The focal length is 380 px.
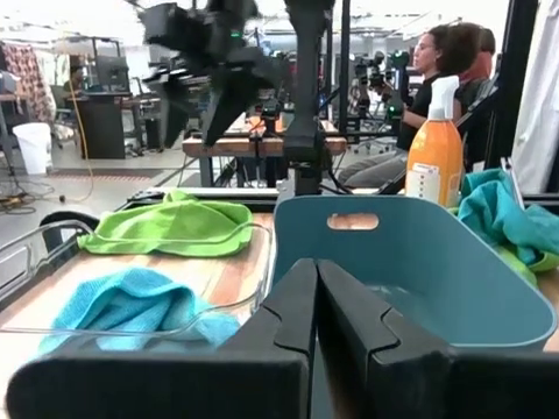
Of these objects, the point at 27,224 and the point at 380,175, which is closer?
the point at 380,175

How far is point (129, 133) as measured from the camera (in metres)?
5.637

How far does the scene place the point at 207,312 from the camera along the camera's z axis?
0.366 metres

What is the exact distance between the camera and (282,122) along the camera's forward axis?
203.8 cm

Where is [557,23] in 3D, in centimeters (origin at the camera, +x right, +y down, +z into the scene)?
(233.2, -155.9, 310.8)

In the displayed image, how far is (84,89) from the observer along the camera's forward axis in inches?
206.70

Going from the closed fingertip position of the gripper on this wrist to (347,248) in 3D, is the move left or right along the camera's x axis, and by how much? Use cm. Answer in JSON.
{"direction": "right", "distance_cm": 7.3}

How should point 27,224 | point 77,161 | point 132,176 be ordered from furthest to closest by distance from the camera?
1. point 77,161
2. point 132,176
3. point 27,224

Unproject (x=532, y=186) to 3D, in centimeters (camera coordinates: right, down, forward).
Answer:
(226.1, -20.3, 330.6)

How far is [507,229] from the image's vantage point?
1.536 feet

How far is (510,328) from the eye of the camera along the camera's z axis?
265 millimetres

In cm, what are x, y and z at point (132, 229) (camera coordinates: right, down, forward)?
(-24.3, 3.4, 62.3)

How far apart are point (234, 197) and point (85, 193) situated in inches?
142.03

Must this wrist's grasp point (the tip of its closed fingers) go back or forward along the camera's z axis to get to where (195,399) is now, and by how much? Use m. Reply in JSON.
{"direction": "back", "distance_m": 0.074}

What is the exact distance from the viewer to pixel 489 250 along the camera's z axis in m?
0.308

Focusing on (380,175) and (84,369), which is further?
(380,175)

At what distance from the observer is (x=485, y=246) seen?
314 mm

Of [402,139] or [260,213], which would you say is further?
[402,139]

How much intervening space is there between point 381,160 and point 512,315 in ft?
6.156

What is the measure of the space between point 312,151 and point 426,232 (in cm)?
33.4

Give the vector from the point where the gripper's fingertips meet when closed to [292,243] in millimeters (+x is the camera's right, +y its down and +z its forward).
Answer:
(5, 21, 338)

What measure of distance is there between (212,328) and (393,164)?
1.799m

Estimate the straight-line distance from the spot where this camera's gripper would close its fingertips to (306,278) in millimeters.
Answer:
21

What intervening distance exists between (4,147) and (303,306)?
212.49 inches

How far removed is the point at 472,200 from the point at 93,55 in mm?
5843

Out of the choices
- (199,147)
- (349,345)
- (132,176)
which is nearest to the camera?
(349,345)

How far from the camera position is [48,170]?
4828 mm
